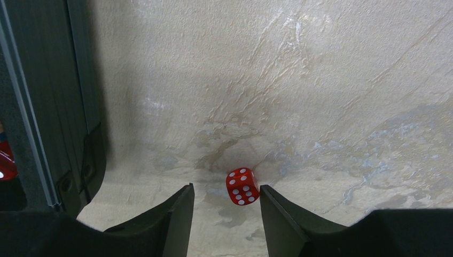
Input: How far should the jaws open to grab the red die at pixel x=241, y=181? A rough figure will do.
Output: 2cm
Input: What's the camera depth reading for the red die at pixel x=241, y=181? A rough figure will do.
Output: 15cm
